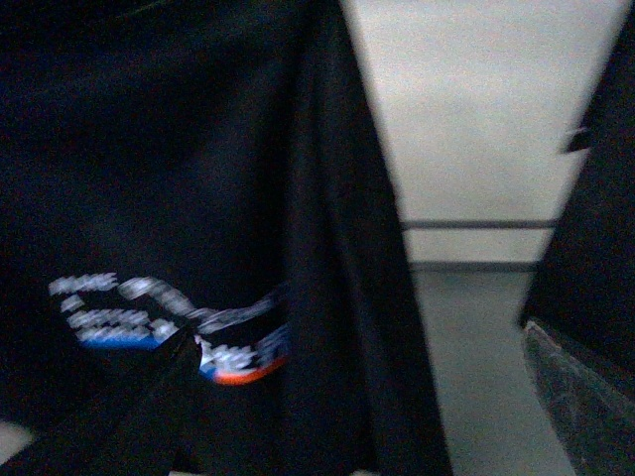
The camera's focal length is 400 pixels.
* **more remote of the spot at (317, 90) and the spot at (552, 378):** the spot at (317, 90)
* **distance camera to the spot at (566, 449):** 8.5 cm
* **the spot at (163, 401) camera depth:** 8.1 cm
* **the spot at (151, 387) or the spot at (92, 279) nearer camera:** the spot at (151, 387)
